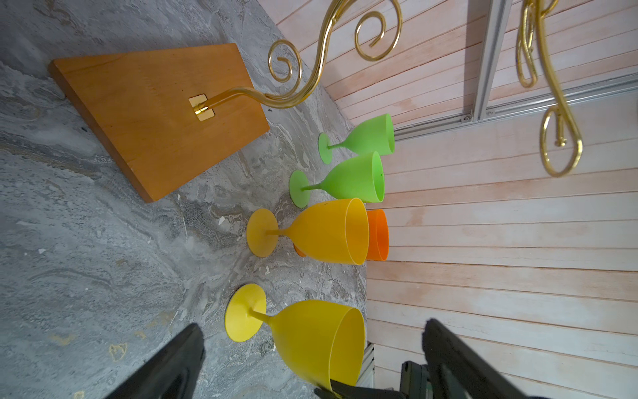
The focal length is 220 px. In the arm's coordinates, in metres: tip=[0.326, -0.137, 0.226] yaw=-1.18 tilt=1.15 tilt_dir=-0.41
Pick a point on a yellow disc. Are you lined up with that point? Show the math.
Yellow disc: pixel (242, 325)
Where the gripper would land if lowered straight down: (116, 292)
Gap right in the picture ~ 0.150 m
Gap up in the picture ~ -0.058 m
Picture right, in the arm's axes = (cos(yaw), sin(yaw)) = (cos(-1.18), sin(-1.18)) = (0.381, -0.925)
Picture up, in the arm's axes = (-sin(yaw), cos(yaw)) = (0.925, 0.381)
Move = gap right * picture right + gap up * picture up = 0.150 * (0.381, -0.925) + (-0.058) * (0.925, 0.381) = (0.003, -0.161) m
Goal = tip + move = (0.326, -0.137) + (0.003, -0.161) = (0.329, -0.298) m
Distance to move = sqrt(0.003**2 + (-0.161)**2) = 0.161 m
Lined up (within 0.02 m)? 0.161 >= 0.02, so no
